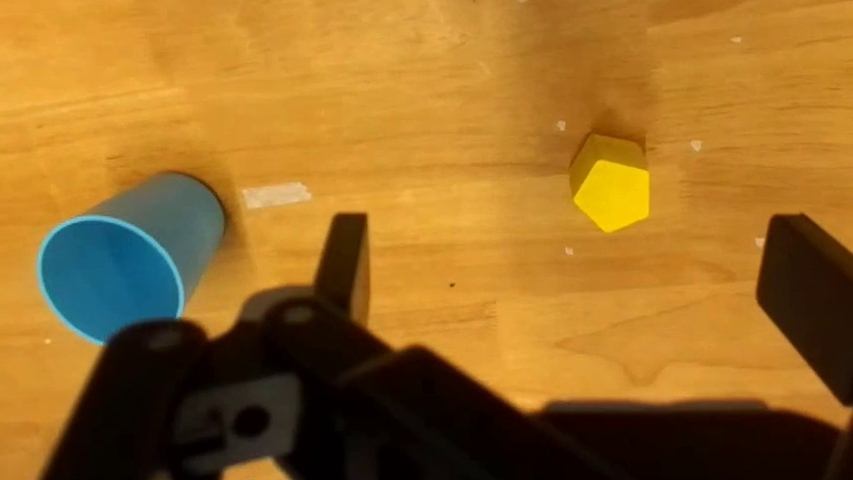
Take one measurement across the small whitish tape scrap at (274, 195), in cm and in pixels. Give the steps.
Real span ≈ 4.0 cm
Edge pixels: (243, 200), (308, 191)
Apparent span = √((308 - 243)² + (200 - 191)²) = 66 px
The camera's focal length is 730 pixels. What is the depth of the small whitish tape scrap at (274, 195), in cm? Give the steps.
Depth = focal length × real span / apparent span = 730 × 4.0 / 66 = 44.2 cm
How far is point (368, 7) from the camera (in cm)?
38.4
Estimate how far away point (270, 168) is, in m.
0.42
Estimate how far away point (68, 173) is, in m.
0.44
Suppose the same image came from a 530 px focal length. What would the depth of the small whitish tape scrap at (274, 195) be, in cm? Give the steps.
Depth = focal length × real span / apparent span = 530 × 4.0 / 66 = 32.1 cm
